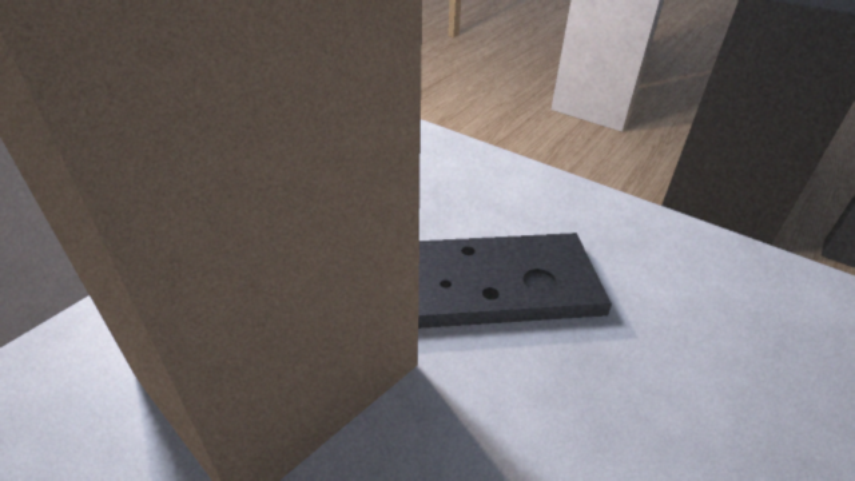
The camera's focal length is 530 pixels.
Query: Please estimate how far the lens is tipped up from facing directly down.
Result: 50°.
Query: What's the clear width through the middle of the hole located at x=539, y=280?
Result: 2.1 centimetres.
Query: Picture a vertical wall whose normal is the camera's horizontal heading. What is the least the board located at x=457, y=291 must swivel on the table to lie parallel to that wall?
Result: 6°.
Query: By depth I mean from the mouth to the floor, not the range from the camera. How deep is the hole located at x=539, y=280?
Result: 0.3 centimetres.
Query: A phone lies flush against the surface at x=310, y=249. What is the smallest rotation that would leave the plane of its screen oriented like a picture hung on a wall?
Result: 0°.
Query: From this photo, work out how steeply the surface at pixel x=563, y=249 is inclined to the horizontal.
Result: 0°.
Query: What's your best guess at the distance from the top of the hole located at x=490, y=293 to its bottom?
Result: 0.8 centimetres.
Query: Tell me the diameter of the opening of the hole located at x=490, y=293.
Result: 1.1 centimetres.
